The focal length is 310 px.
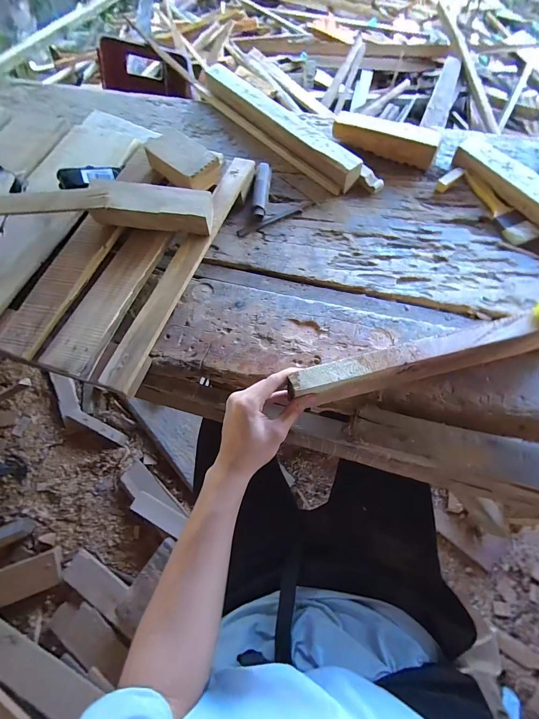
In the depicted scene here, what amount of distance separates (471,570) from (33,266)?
4.213 feet

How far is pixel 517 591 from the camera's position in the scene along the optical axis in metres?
0.870

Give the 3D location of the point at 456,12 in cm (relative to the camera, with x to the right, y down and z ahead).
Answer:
(92.7, -172.0, 153.5)

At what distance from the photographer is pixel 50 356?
436 mm

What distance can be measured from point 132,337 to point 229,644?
0.421 m

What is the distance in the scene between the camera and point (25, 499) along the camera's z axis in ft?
3.455

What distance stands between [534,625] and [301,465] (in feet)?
2.397

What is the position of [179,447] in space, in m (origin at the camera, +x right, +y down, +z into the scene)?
(-0.312, 0.307, 1.077)

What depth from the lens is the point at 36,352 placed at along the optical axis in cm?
44.4

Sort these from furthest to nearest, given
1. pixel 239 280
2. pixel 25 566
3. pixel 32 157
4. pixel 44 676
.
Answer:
pixel 25 566 → pixel 44 676 → pixel 32 157 → pixel 239 280

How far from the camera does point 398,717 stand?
10.41 inches

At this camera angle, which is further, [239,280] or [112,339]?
[239,280]

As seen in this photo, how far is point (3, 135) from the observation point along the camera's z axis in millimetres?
603

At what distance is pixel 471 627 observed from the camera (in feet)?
1.419

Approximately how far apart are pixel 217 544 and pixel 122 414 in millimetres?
949

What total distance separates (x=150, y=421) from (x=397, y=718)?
99.4 cm

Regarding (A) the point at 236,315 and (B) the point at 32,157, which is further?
(B) the point at 32,157

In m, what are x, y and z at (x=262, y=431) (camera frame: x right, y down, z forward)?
(-0.008, 0.082, 0.351)

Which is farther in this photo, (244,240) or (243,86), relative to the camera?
(243,86)

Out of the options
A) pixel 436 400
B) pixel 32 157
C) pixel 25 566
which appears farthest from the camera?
pixel 25 566

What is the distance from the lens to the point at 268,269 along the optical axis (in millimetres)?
530

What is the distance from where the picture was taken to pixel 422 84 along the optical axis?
4.717ft

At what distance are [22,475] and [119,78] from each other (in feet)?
4.824
